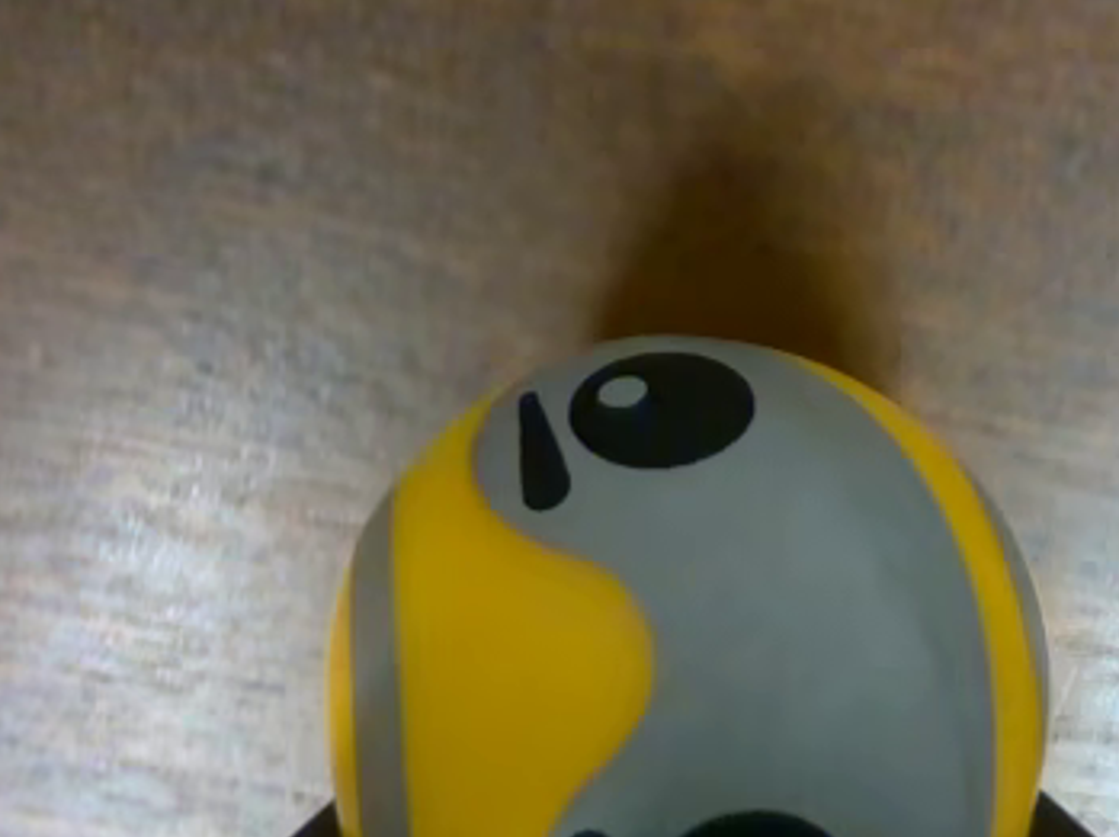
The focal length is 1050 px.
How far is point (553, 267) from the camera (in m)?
0.10
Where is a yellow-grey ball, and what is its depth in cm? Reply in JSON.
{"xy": [694, 684], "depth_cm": 6.3}
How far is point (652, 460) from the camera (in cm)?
7.1
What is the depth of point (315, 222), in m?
0.10
